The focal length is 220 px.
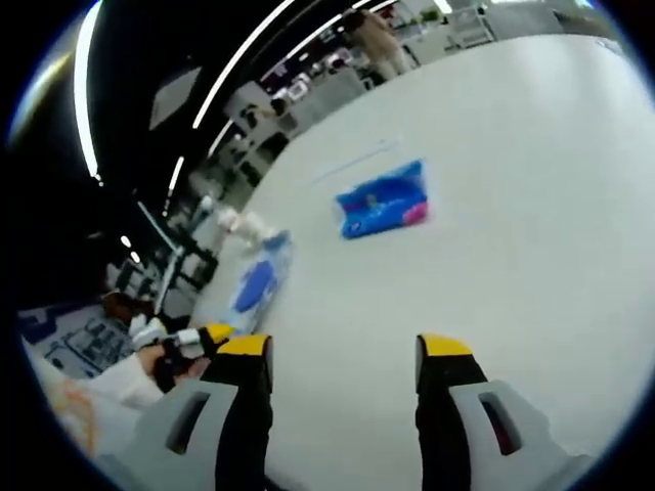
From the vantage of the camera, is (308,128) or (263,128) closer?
(308,128)

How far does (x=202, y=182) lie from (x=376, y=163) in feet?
16.527

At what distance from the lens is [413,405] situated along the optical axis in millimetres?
126

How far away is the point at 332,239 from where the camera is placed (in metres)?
0.324

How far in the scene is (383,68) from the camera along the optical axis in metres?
1.965

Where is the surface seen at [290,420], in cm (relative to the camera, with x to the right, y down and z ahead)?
(-5.6, 20.6, 17.6)

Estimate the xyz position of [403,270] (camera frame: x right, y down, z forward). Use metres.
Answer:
(0.065, 0.032, 0.212)

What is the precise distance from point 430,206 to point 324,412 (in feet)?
0.829

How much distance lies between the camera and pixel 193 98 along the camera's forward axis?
2830mm

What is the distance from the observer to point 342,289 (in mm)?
251

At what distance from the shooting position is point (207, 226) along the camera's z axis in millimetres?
1969

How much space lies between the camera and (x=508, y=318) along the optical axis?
11.9cm

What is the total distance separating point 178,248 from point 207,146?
4518 mm

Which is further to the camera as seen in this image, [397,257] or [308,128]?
[308,128]

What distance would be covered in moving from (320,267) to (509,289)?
0.773 ft

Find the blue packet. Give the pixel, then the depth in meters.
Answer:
(384, 201), 0.277 meters

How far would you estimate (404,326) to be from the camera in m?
0.176

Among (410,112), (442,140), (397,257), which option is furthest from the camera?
(410,112)
